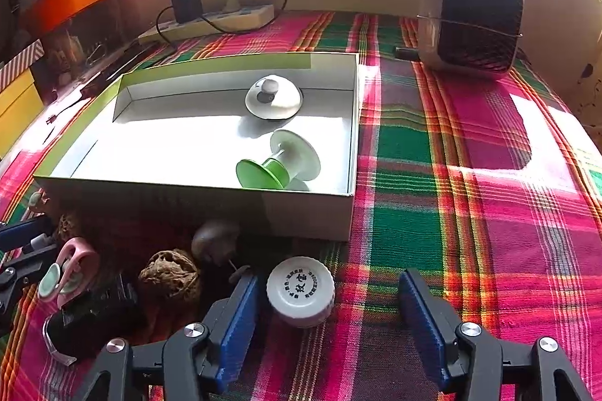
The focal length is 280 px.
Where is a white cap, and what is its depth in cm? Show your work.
Location: (301, 292)
Endpoints: (267, 292), (334, 292)
Apparent size = 334 - 267 = 67 px
Actual size: about 2.6 cm
Depth = focal length * actual size / apparent size = 280 * 2.6 / 67 = 10.9 cm
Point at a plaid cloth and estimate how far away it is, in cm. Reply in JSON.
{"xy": [482, 185], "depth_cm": 16.3}
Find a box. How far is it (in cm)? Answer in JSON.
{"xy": [159, 145], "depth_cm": 18.6}
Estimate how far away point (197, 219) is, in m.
0.136
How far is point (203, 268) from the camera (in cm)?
11.3
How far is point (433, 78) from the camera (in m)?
0.253
